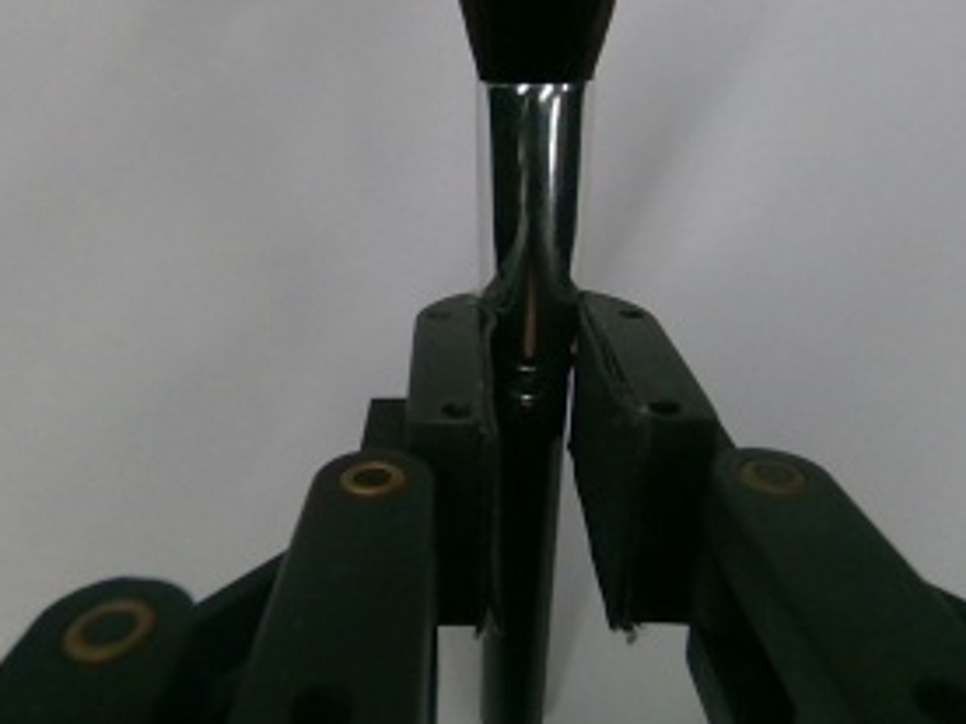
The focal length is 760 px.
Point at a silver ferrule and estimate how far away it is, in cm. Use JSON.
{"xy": [530, 127], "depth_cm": 7.8}
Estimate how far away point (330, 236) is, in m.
0.159
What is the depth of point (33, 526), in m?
0.156
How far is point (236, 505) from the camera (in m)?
0.154
